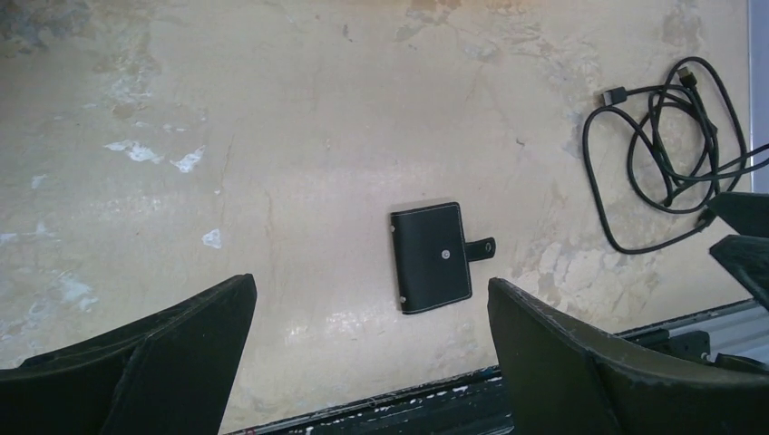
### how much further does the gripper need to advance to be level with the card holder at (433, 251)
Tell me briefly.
Around 0.164 m to go.

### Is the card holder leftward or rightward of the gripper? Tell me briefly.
Looks like right.

